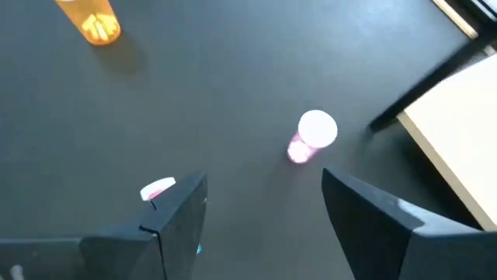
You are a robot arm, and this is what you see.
(1) Any idea how wide the small pink bottle near <314, 136> is? A rough figure will do.
Solution: 2 centimetres
